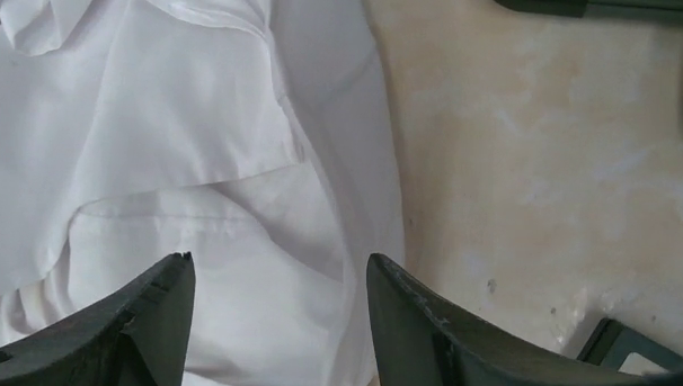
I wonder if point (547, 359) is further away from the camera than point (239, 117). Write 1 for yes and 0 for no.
0
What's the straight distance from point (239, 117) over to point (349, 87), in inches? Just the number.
2.5
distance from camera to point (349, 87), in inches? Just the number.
8.3
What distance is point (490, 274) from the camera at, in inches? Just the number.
8.7
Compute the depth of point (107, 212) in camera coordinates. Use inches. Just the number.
8.3
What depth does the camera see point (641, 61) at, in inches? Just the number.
8.5
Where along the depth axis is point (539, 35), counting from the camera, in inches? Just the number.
8.9
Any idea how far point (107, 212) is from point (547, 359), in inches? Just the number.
7.6
